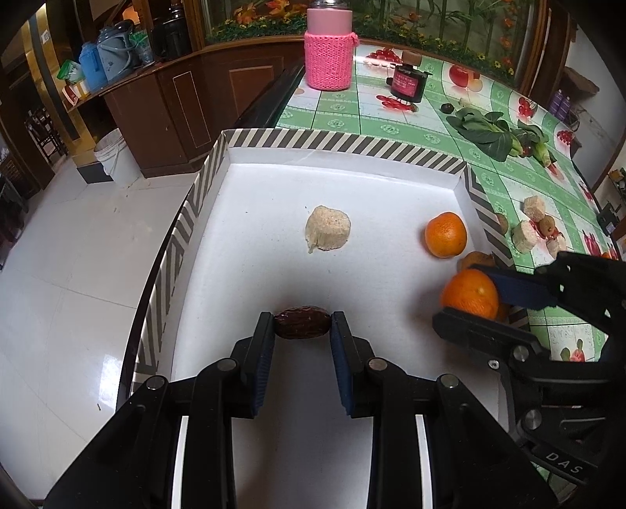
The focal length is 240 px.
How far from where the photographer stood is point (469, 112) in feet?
0.854

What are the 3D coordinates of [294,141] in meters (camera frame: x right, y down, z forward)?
(-0.006, -0.094, 0.180)

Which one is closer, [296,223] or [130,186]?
[296,223]

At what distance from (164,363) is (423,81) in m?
0.469

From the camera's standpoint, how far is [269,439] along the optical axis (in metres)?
0.102

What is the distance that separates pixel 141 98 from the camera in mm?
844

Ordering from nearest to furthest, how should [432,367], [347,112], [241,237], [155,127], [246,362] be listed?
[246,362] < [432,367] < [241,237] < [347,112] < [155,127]

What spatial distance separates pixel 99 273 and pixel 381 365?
58.27 inches

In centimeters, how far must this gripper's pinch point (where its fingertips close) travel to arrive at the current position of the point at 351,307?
3.3

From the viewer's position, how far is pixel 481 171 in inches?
8.78

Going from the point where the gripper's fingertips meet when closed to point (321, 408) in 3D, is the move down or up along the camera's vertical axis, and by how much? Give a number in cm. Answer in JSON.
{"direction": "down", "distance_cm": 4.8}

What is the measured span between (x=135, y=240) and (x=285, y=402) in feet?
4.424

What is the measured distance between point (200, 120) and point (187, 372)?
1.412 metres

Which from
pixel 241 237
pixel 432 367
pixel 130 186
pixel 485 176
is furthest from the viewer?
pixel 130 186

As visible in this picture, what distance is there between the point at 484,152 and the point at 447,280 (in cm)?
24.5

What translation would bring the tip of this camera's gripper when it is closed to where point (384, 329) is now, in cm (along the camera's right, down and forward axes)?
(5.0, 0.9, 0.5)

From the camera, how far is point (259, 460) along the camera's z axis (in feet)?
0.313

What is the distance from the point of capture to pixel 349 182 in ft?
0.638

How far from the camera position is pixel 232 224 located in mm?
168

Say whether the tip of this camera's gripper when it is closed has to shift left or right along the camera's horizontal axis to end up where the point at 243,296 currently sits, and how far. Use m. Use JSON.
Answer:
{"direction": "left", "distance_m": 0.035}

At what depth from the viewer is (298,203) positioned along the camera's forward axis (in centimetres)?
18.1

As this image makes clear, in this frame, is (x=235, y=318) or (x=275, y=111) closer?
(x=235, y=318)

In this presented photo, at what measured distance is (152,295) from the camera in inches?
4.03

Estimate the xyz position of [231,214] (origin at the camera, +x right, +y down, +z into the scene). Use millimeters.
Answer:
(-52, -31, 173)

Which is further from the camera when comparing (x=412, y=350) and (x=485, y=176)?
(x=485, y=176)

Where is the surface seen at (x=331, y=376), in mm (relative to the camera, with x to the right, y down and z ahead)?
(17, 66, 122)

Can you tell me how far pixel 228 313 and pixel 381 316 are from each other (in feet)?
0.303
